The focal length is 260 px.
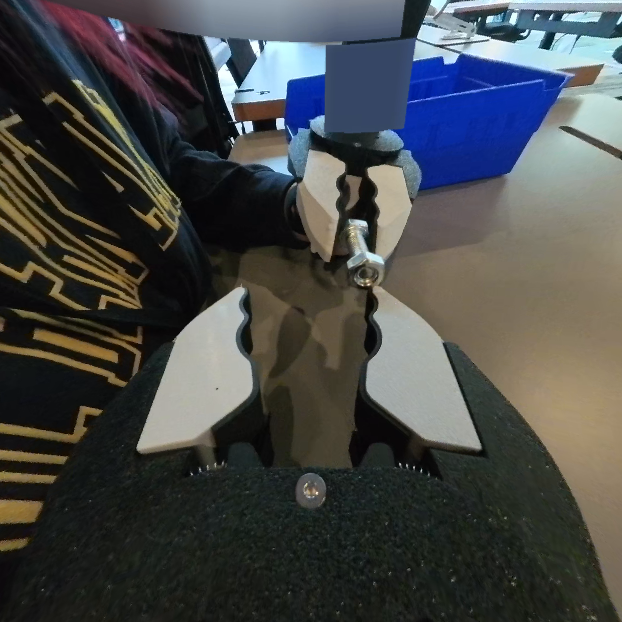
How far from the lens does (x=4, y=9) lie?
0.117m

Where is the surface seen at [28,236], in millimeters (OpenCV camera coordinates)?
(-122, -33, 112)

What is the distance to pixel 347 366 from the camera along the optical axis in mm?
200

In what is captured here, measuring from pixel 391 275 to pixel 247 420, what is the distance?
0.221 meters

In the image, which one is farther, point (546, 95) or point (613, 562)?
point (546, 95)

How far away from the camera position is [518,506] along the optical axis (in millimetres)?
49

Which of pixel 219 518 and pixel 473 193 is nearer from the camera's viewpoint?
pixel 219 518

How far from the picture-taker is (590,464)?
0.487ft

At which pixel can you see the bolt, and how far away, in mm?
(357, 240), 135 mm

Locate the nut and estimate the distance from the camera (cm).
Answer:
[365, 269], 12.7 cm

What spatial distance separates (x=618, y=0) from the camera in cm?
144.8

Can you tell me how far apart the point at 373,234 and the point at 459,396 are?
3.89 inches

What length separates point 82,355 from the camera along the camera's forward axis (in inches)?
4.39

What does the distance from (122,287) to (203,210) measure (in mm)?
165

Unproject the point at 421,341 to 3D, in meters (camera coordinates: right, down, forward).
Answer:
(0.038, 0.010, 0.089)

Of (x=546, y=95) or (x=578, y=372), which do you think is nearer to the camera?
(x=578, y=372)

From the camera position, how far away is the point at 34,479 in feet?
0.284

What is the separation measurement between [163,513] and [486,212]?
1.266 ft

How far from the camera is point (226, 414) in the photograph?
0.066 metres
